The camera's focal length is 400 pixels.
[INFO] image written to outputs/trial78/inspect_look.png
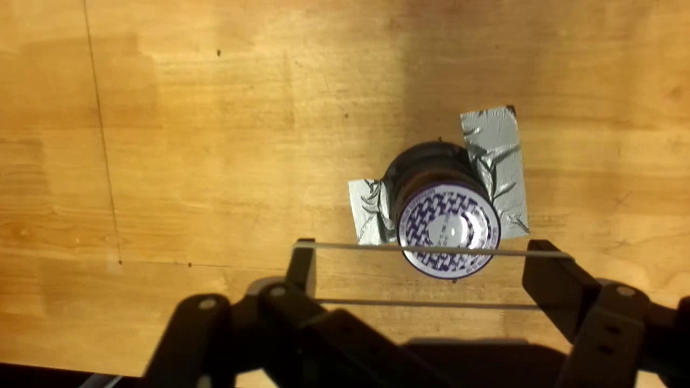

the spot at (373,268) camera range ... 41cm.
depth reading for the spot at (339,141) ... 40cm.
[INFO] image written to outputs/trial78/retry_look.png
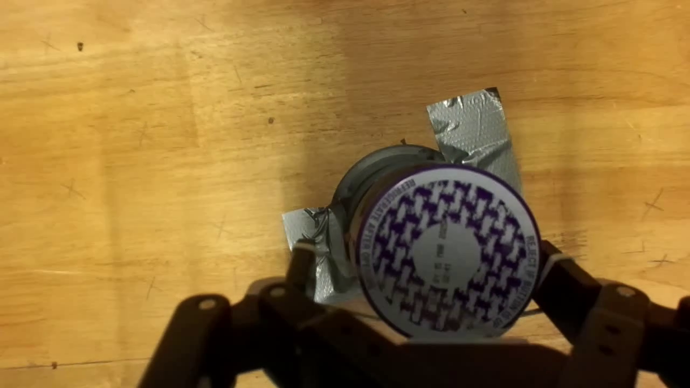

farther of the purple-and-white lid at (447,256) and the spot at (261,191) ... The spot at (261,191).
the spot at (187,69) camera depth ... 28cm.
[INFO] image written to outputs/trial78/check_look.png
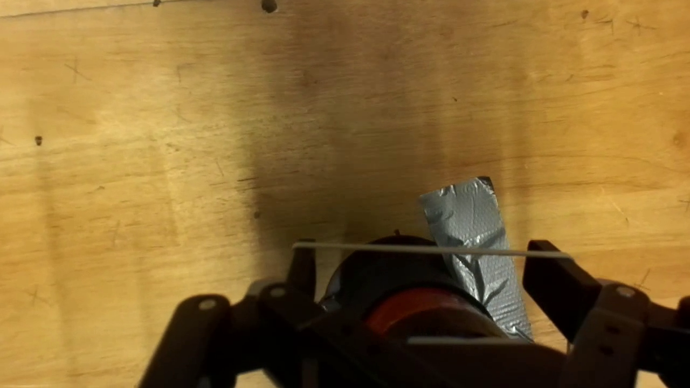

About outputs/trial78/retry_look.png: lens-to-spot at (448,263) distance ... 14cm.
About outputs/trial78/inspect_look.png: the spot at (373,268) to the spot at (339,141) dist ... 14cm.
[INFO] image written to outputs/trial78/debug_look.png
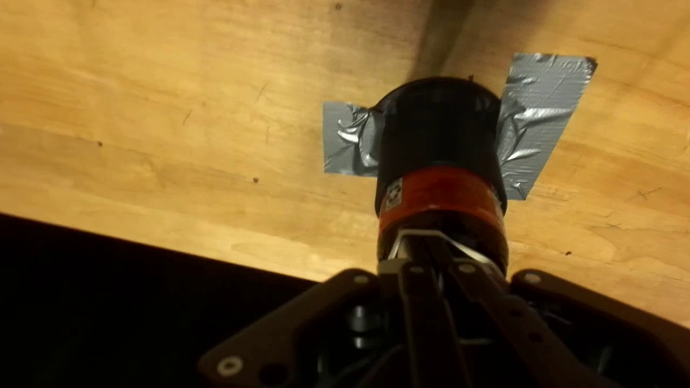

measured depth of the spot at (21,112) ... 32cm.
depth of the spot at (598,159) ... 29cm.
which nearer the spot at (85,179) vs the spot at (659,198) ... The spot at (659,198).
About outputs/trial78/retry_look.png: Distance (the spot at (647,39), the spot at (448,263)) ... 24cm.
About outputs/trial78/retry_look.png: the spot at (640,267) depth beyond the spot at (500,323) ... 13cm.
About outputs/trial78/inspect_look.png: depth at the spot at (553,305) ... 14cm.
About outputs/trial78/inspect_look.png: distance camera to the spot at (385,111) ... 38cm.
